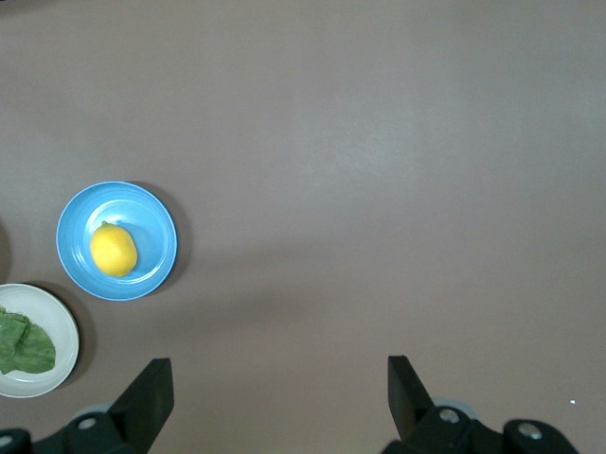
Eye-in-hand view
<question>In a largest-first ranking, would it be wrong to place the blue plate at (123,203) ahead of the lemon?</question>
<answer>no</answer>
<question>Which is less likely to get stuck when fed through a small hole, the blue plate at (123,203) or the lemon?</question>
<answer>the lemon</answer>
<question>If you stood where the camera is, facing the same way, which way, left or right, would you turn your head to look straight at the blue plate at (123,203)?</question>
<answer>left</answer>
